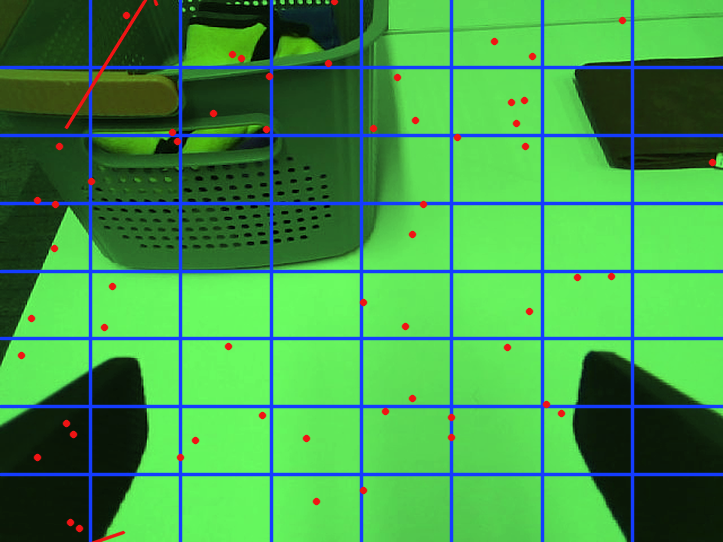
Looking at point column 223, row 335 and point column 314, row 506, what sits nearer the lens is point column 314, row 506.
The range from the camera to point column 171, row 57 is 23.8in.
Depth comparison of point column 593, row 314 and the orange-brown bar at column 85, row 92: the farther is point column 593, row 314.
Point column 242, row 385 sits 14.8in from the camera.
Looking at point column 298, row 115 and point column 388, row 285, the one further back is point column 388, row 285.
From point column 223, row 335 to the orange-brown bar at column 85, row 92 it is 7.4in.
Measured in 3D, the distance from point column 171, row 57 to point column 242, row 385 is 15.6in.
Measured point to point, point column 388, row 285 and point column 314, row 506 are 6.4in apart.
